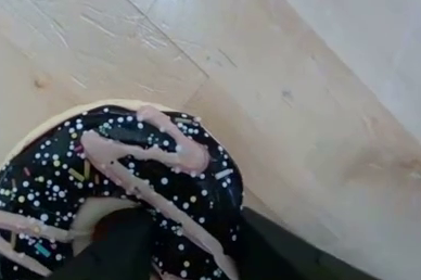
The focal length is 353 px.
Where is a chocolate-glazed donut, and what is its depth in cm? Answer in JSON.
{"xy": [106, 195], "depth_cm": 10.1}
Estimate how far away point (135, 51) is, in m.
0.14
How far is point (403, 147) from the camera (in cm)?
16.2
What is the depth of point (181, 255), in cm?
9.9
